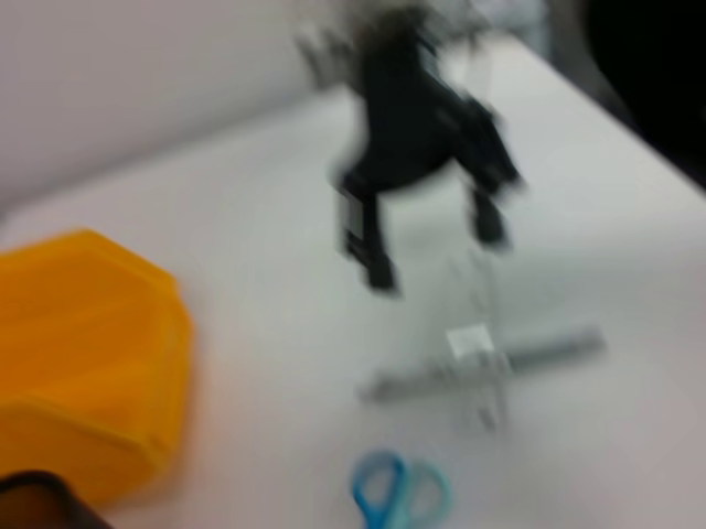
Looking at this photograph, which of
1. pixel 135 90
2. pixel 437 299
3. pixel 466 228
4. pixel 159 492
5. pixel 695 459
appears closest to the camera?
pixel 695 459

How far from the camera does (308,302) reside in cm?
53.2

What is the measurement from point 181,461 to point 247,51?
18.53 inches

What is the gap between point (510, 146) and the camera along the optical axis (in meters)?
0.65

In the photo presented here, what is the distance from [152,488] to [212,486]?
42 mm

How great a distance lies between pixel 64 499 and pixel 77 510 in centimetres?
1.3

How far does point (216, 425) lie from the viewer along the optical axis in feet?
1.48

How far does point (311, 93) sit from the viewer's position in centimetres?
77.6

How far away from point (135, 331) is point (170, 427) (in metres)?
0.10

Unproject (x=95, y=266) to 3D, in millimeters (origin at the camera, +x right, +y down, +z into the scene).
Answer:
(-163, -1, 441)

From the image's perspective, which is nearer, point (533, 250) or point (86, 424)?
point (86, 424)

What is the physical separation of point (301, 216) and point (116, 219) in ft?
0.76

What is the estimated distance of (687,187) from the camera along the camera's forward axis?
20.72 inches

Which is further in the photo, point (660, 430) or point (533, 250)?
point (533, 250)

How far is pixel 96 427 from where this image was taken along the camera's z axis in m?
0.34

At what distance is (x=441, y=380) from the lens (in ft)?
1.40

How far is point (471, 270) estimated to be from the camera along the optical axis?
0.51m

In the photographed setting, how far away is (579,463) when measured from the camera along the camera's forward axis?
0.36 m

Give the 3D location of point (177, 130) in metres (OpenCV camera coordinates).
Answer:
(-0.192, -0.156, 0.770)

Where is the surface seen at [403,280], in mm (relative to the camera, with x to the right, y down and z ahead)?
(45, 11, 524)

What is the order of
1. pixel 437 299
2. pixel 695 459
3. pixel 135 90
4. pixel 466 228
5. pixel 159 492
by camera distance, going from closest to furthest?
pixel 695 459 → pixel 159 492 → pixel 437 299 → pixel 466 228 → pixel 135 90

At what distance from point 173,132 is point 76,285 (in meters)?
0.36

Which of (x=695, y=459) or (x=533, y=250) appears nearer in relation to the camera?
(x=695, y=459)
